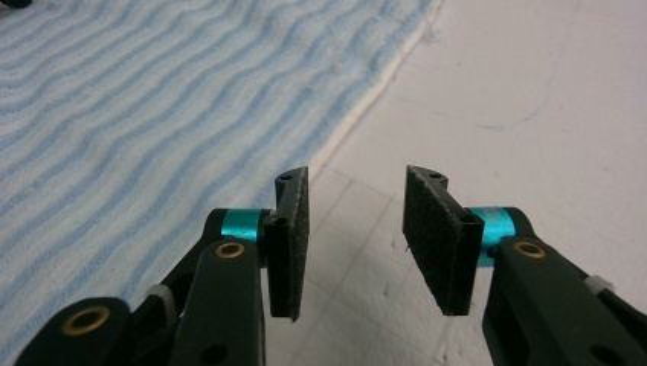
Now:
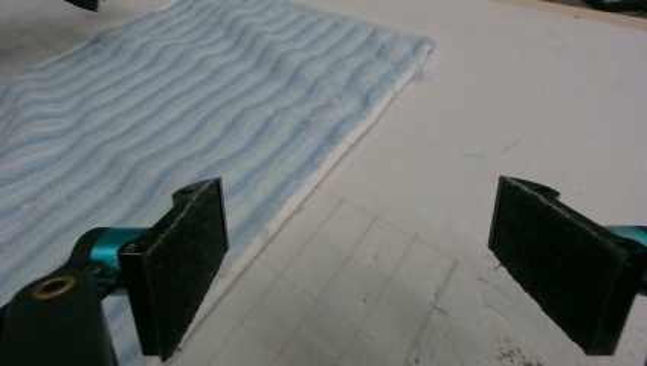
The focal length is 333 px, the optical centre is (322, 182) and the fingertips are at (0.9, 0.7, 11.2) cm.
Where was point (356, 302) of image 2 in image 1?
[375, 295]
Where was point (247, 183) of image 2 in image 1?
[246, 164]
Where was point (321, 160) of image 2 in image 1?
[327, 135]
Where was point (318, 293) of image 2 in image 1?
[332, 287]
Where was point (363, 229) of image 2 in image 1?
[378, 212]
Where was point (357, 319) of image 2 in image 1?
[378, 314]
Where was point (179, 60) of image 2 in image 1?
[152, 16]
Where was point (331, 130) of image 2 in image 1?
[337, 100]
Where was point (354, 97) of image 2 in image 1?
[359, 61]
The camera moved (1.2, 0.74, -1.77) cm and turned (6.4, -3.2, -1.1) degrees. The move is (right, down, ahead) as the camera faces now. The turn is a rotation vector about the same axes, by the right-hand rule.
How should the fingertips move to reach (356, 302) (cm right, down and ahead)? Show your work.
In image 1: (375, 295)
Lens distortion: small
With the camera's turn undone = (375, 295) rotated by (-6.4, 3.2, 1.1) degrees = (395, 341)
Shift in x = 395 - 356 = 39 px
Pixels from centre = 395 - 322 = 73 px
Depth = (focal length * move right - pixels from centre * move ahead) / shift = (333 * 1.2 - 73 * (-1.77)) / 39 = (399.6 - (-129.21)) / 39 = 528.81 / 39 = 13.6 cm
Right of the camera = (x - centre x) * depth / focal length = (356 - 322) * 13.6 / 333 = 1.4 cm
Down from the camera = (y - centre y) * depth / focal length = (302 - 182) * 13.6 / 333 = 4.9 cm
From the fingertips = (right, down, depth) - fingertips = (1.4, 4.9, 13.6) - (0.9, 0.7, 11.2) = (0.5, 4.2, 2.4) cm
Between the fingers? no
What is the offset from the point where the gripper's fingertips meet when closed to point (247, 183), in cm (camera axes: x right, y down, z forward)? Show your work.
In image 1: (246, 164)
Lens distortion: small
With the camera's turn undone = (246, 164) rotated by (-6.4, 3.2, 1.1) degrees = (265, 200)
Shift in x = 265 - 247 = 18 px
Pixels from centre = 265 - 322 = -57 px
Depth = (focal length * move right - pixels from centre * move ahead) / shift = (333 * 1.2 - (-57) * (-1.77)) / 18 = (399.6 - 100.89) / 18 = 298.71 / 18 = 16.6 cm
Right of the camera = (x - centre x) * depth / focal length = (247 - 322) * 16.6 / 333 = -3.7 cm
Down from the camera = (y - centre y) * depth / focal length = (183 - 182) * 16.6 / 333 = 0.0 cm
From the fingertips = (right, down, depth) - fingertips = (-3.7, 0.0, 16.6) - (0.9, 0.7, 11.2) = (-4.6, -0.7, 5.4) cm
Between the fingers? no
